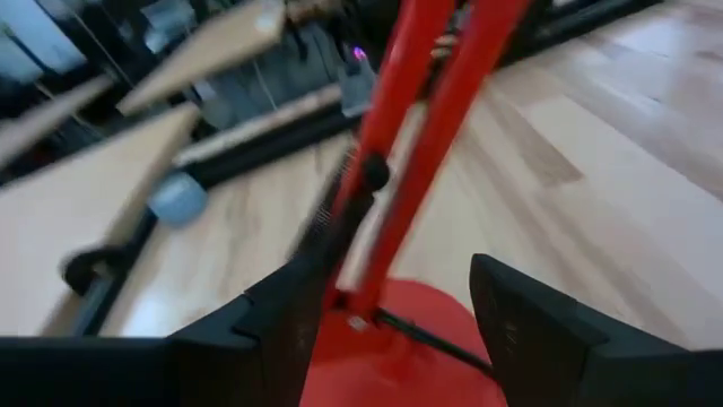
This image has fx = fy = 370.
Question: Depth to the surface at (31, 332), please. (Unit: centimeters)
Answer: 39.7

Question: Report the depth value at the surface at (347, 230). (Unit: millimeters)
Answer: 115

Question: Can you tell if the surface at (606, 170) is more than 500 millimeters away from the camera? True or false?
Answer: False

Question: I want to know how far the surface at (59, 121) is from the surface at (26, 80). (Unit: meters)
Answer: 1.207

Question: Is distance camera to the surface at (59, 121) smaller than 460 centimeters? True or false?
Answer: True

